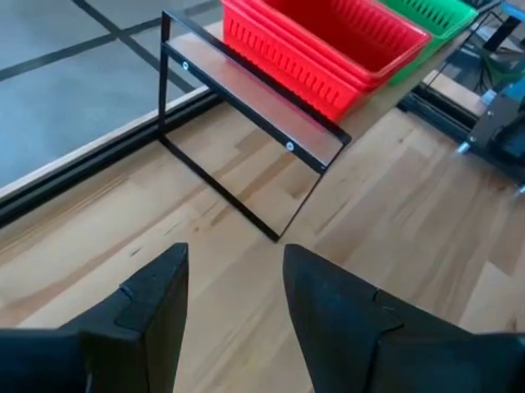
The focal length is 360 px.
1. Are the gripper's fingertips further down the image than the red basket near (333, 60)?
Yes
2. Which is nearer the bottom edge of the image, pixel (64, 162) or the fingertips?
The fingertips
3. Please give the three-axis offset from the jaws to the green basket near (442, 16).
Right by 251 millimeters, up by 115 millimeters, forward by 347 millimeters
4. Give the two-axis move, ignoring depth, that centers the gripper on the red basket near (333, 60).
Right by 82 millimeters, up by 64 millimeters
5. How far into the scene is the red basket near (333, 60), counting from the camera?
Roughly 265 millimeters
